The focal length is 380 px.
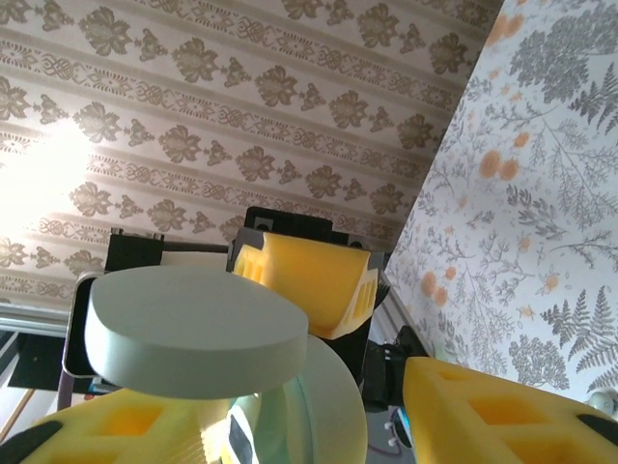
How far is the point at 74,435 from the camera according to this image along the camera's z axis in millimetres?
60

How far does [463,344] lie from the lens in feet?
1.631

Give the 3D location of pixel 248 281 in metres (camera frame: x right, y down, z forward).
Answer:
(-0.015, 0.012, 0.091)

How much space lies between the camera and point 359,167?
2.394ft

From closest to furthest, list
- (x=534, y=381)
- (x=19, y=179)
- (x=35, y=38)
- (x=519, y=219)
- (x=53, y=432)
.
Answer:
(x=53, y=432)
(x=534, y=381)
(x=519, y=219)
(x=35, y=38)
(x=19, y=179)

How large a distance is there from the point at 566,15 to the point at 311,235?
18.92 inches

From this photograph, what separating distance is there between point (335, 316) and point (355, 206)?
0.672 metres

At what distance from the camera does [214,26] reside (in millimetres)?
590

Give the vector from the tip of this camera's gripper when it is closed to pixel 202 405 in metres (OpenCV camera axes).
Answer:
(-0.022, -0.003, -0.023)

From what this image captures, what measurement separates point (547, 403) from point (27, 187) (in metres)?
0.806

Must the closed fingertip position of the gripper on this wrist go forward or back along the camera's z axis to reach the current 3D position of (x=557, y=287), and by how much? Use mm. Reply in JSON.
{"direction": "forward", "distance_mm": 290}

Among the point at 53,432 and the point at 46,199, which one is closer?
the point at 53,432

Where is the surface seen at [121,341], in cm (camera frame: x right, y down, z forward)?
(-2.7, 1.6, 5.3)

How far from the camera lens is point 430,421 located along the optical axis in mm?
71

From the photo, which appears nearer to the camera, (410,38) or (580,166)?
(580,166)

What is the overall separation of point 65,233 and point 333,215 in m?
0.513

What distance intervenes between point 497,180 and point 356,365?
413 millimetres

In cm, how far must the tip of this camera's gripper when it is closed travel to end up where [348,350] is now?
8.3

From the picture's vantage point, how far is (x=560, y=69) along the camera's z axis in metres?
0.437

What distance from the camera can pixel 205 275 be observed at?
88mm

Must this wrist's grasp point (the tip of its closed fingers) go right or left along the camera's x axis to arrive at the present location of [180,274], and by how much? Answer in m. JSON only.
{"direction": "left", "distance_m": 0.031}

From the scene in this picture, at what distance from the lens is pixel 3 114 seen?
59.9cm

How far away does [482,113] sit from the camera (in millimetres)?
559

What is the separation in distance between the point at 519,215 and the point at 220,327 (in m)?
0.471

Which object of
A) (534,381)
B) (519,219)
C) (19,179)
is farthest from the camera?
(19,179)

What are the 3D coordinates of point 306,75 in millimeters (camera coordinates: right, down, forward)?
(-9, -266, 643)

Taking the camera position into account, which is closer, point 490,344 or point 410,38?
point 490,344
